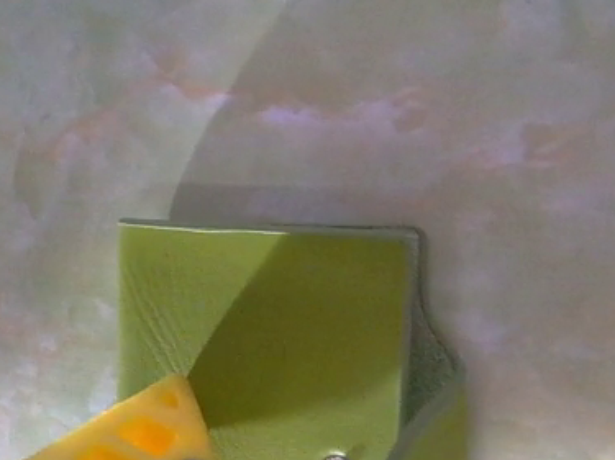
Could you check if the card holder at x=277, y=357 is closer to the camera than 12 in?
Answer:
yes
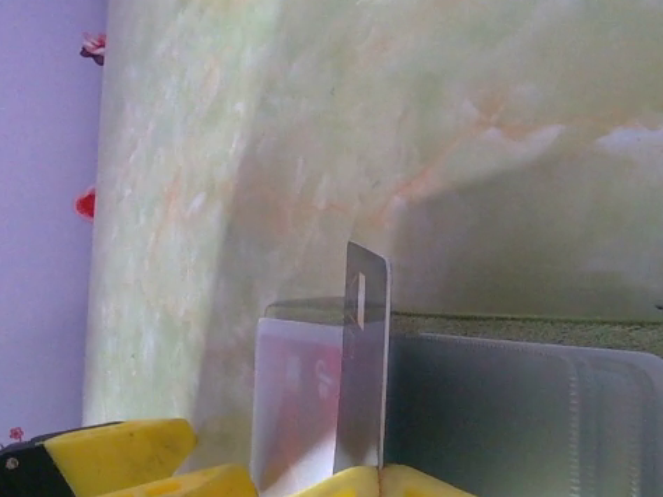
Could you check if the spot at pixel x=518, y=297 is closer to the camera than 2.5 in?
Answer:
no
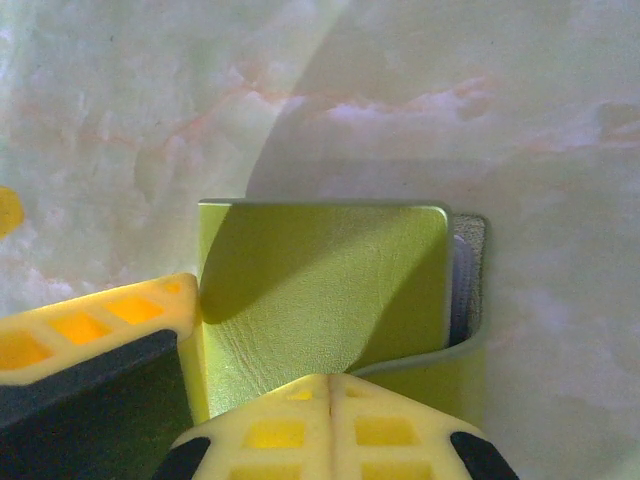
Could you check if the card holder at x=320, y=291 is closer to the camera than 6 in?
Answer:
yes
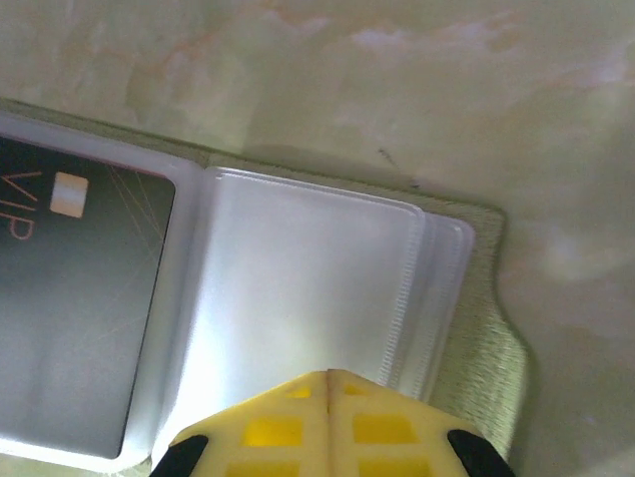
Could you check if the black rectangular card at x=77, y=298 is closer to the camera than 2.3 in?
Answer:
no
